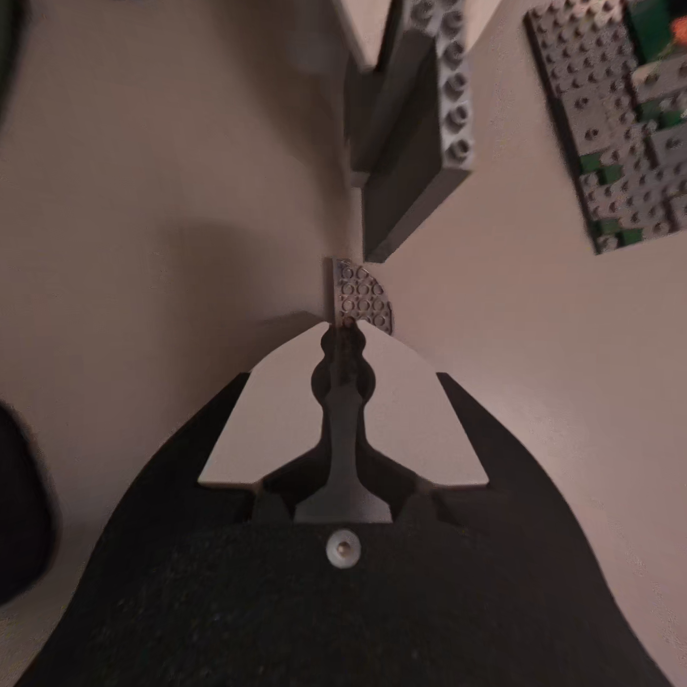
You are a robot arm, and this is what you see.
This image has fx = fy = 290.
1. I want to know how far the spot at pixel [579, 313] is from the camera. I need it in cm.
Close to 14.7 cm.
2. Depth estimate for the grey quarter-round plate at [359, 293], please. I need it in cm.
Its depth is about 15.3 cm.
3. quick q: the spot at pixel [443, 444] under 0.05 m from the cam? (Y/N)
N
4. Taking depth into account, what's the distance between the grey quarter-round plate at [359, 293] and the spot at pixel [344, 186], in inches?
About 2.4 in, straight-line.
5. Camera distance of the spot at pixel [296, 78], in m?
0.161 m.
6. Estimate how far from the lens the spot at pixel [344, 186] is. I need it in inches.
6.2 in.
